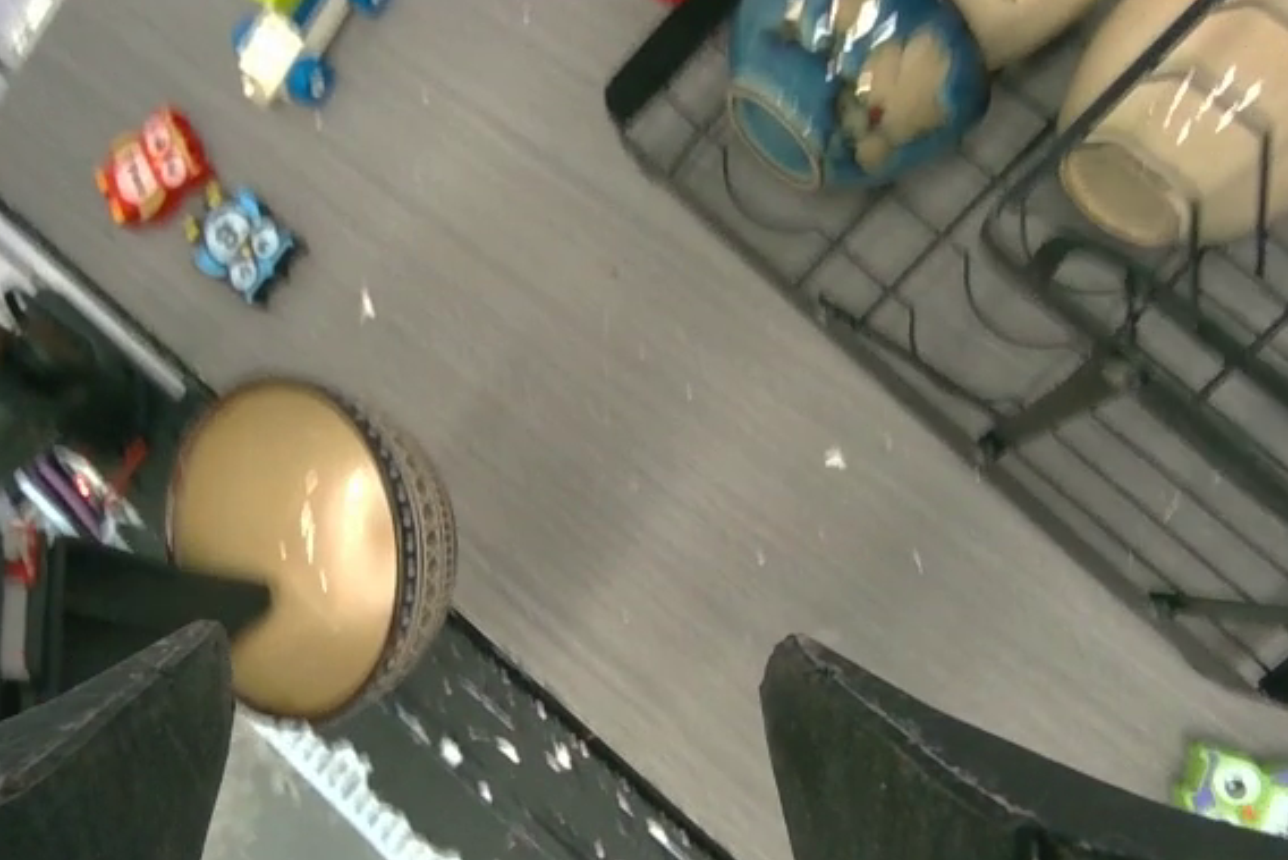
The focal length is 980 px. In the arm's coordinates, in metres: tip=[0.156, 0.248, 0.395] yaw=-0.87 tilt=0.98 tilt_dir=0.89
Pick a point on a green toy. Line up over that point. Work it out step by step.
Green toy: pixel (1270, 799)
Where the gripper would land: (710, 618)
Offset right in the image ≈ 0.244 m
Offset up in the image ≈ -0.079 m
Image right, in the arm's axes = (cos(yaw), sin(yaw)) = (cos(-0.87), sin(-0.87)) = (0.645, -0.764)
Image up, in the arm's axes = (-sin(yaw), cos(yaw)) = (0.764, 0.645)
Move = offset right × image right + offset up × image up = 0.244 × (0.645, -0.764) + (-0.079) × (0.764, 0.645) = (0.097, -0.237) m
Goal = tip + move = (0.156, 0.248) + (0.097, -0.237) = (0.253, 0.011) m
Distance to move = √(0.097² + (-0.237)²) = 0.256 m
Lined up already (within 0.02 m)? 0.256 ≥ 0.02, so no
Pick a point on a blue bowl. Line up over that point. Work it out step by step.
Blue bowl: pixel (856, 94)
Where the gripper would land: (710, 618)
Offset right in the image ≈ 0.074 m
Offset up in the image ≈ 0.214 m
Image right, in the arm's axes = (cos(yaw), sin(yaw)) = (cos(-0.87), sin(-0.87)) = (0.645, -0.764)
Image up, in the arm's axes = (-sin(yaw), cos(yaw)) = (0.764, 0.645)
Move = offset right × image right + offset up × image up = 0.074 × (0.645, -0.764) + 0.214 × (0.764, 0.645) = (0.211, 0.081) m
Goal = tip + move = (0.156, 0.248) + (0.211, 0.081) = (0.367, 0.329) m
Distance to move = √(0.211² + 0.081²) = 0.226 m
Lined up already (within 0.02 m)? 0.226 ≥ 0.02, so no
